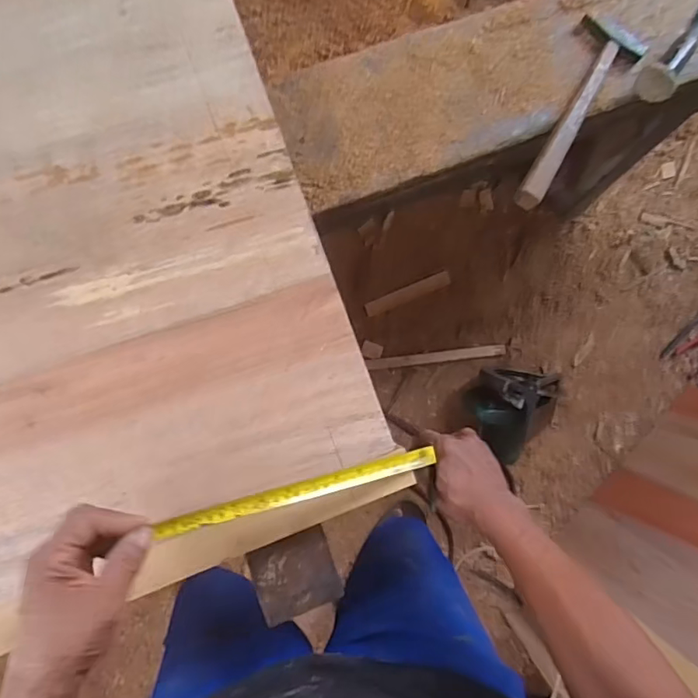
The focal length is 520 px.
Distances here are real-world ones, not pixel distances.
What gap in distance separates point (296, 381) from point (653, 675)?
1.241 feet

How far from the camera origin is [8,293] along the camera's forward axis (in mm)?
525

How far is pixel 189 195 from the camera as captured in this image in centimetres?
55.3

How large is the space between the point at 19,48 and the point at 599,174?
3.098 ft

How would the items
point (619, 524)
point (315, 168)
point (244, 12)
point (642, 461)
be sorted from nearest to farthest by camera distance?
point (315, 168), point (244, 12), point (619, 524), point (642, 461)

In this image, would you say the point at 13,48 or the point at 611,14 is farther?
the point at 611,14

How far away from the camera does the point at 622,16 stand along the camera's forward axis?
676 mm

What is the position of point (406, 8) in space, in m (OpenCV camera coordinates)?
(0.119, -0.692, 1.065)

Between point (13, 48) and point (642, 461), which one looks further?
point (642, 461)

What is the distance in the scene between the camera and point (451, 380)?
48.03 inches

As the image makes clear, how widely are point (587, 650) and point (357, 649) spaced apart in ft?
0.939

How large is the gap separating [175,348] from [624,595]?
103.7 centimetres

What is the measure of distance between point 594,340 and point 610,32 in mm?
758

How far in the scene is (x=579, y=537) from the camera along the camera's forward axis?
45.85 inches

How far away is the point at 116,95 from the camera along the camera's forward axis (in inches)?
21.69

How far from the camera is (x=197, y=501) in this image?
0.519 meters

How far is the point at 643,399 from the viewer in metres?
1.242

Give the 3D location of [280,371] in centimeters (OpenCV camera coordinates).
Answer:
(-6.9, 2.3, 53.7)

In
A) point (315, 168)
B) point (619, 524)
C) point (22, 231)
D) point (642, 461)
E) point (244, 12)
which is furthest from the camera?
point (642, 461)

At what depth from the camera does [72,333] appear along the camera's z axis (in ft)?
1.721

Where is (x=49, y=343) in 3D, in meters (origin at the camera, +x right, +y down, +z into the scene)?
(-0.291, -0.005, 0.522)

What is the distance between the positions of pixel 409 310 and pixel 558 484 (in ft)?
1.798

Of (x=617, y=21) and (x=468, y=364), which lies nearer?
(x=617, y=21)
